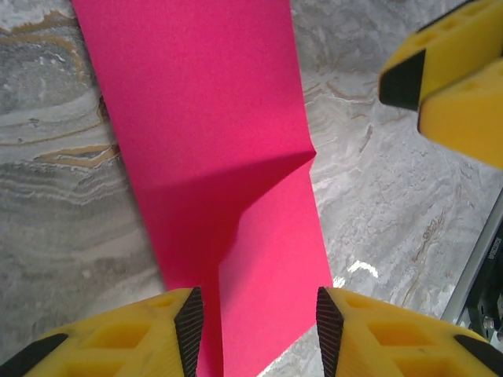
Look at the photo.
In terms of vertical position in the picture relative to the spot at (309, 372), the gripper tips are further up.
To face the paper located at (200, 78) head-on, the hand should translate 2.5cm left and 5.8cm up.
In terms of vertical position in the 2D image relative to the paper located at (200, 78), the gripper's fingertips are further down.
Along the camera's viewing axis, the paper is 12.6cm out.
